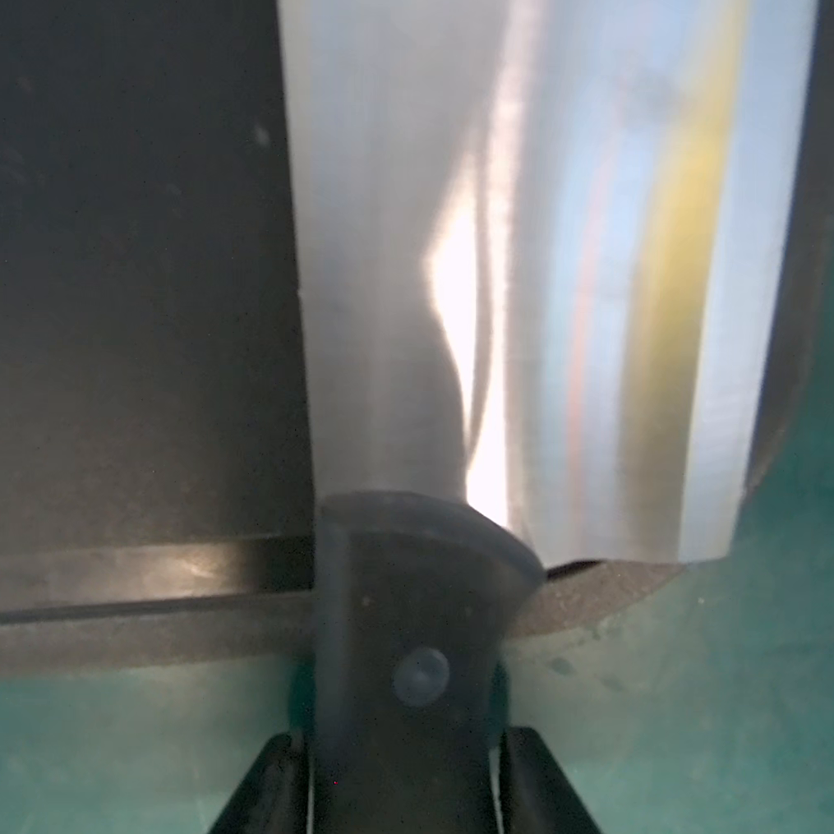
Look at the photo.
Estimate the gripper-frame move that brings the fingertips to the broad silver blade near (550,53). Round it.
right by 2 cm, up by 9 cm and forward by 2 cm

